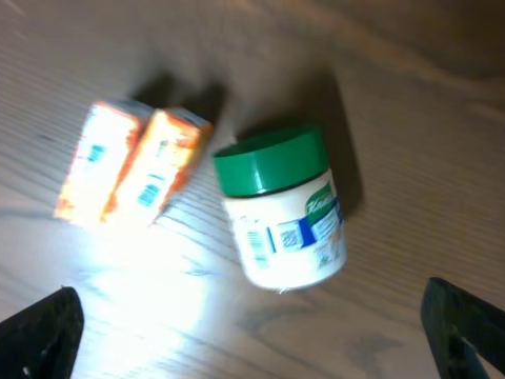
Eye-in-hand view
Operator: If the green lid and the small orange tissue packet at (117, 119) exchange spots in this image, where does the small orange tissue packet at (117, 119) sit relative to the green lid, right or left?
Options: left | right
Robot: right
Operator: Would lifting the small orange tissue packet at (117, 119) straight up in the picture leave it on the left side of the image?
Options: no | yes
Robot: yes
